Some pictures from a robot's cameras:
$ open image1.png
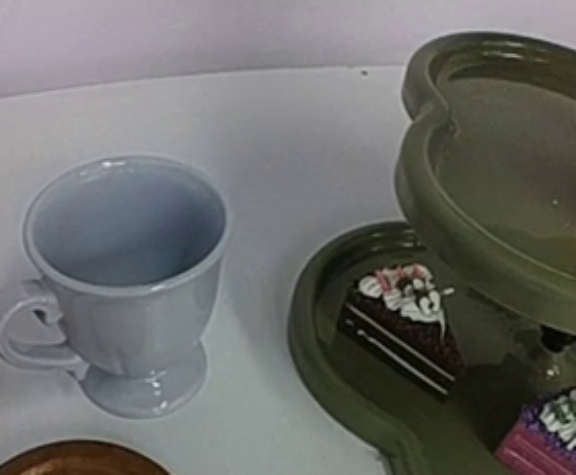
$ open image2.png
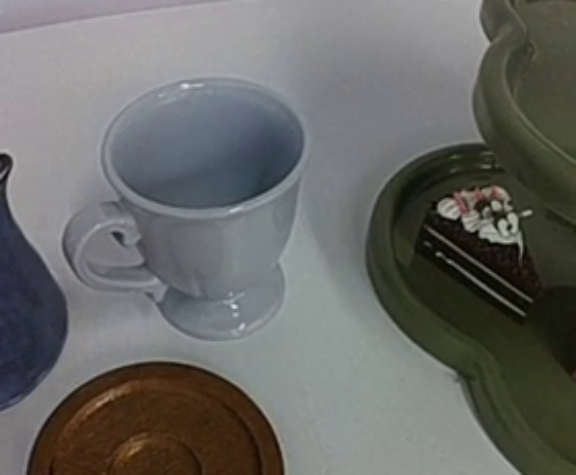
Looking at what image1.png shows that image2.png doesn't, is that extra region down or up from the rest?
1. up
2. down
1
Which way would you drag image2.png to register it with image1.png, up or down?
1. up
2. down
2
